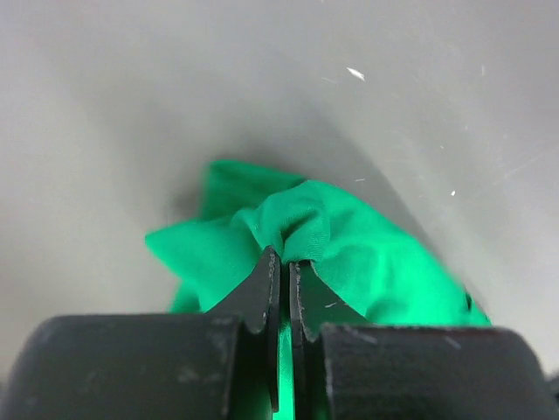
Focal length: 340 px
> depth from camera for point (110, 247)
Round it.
27 centimeters
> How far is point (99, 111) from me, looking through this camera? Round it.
23 centimeters
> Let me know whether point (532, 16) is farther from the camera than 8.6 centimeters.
yes
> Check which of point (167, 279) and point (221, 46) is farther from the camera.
point (167, 279)
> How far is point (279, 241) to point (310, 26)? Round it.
14 centimeters
